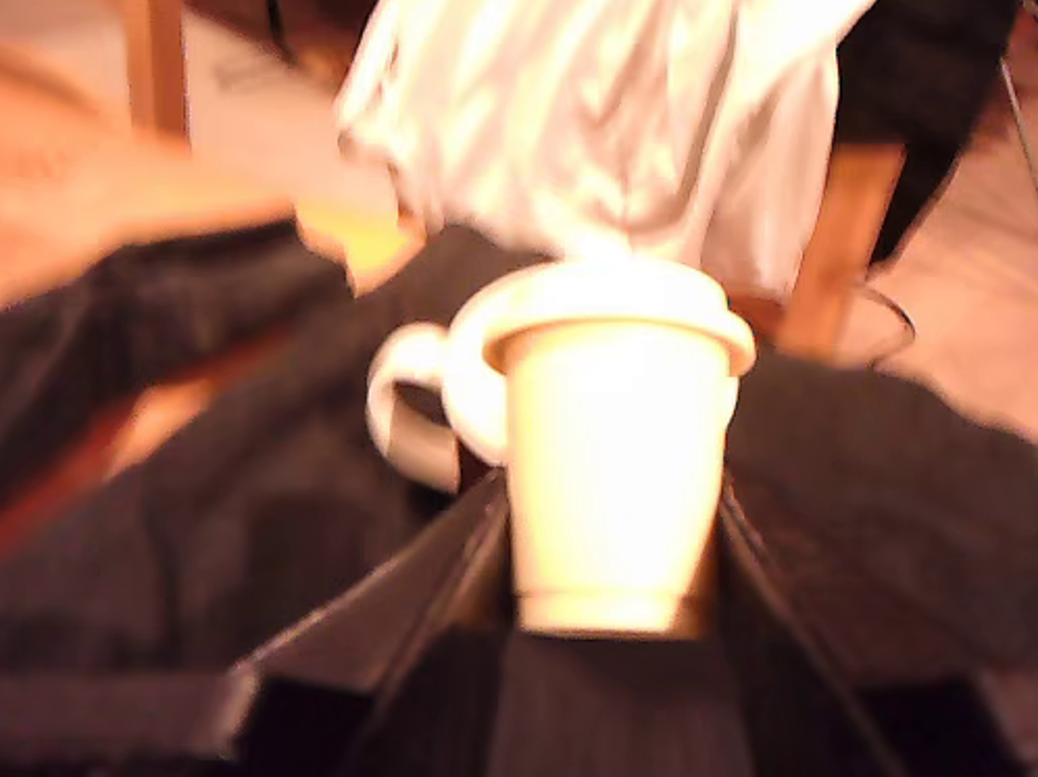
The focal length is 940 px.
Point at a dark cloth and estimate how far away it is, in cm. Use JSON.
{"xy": [7, 396], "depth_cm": 31.5}
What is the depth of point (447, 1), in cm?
55.9
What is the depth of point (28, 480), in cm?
31.2
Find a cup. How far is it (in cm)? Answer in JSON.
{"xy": [586, 376], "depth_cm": 11.2}
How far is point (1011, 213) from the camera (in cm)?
188.9
